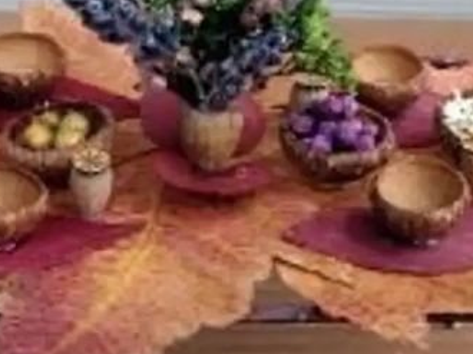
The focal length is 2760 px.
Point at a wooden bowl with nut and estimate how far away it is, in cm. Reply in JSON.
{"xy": [55, 138], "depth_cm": 60.1}
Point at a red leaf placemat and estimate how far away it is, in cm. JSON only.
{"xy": [23, 252], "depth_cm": 57.8}
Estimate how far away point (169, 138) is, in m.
0.61
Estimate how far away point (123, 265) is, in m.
0.58
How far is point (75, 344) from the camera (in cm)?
55.5
